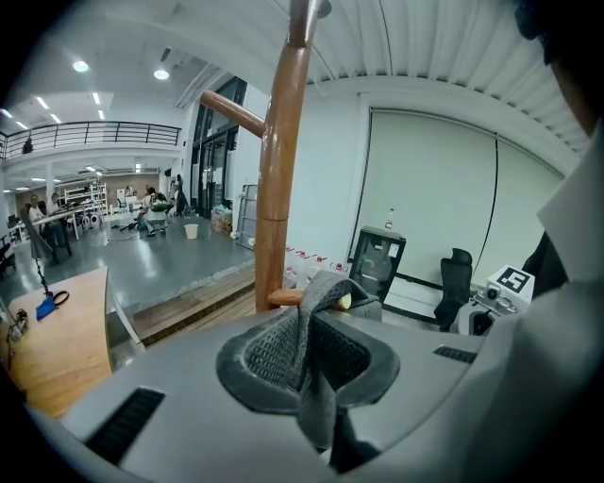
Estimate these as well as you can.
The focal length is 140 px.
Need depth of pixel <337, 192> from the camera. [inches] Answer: 67.4 inches
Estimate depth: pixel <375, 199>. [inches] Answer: 66.8 inches
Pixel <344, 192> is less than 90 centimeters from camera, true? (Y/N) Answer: N
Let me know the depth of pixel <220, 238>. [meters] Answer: 2.513 meters
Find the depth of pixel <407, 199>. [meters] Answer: 1.520 meters
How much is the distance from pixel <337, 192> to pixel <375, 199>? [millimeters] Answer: 511 millimeters
